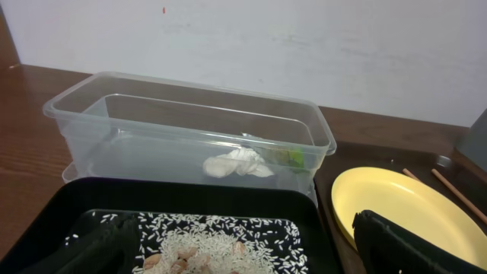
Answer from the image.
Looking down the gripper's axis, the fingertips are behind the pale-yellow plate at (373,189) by 22.0 cm.
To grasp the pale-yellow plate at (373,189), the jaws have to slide right.
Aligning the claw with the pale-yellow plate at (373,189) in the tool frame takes 18.7 cm right and 15.4 cm down.
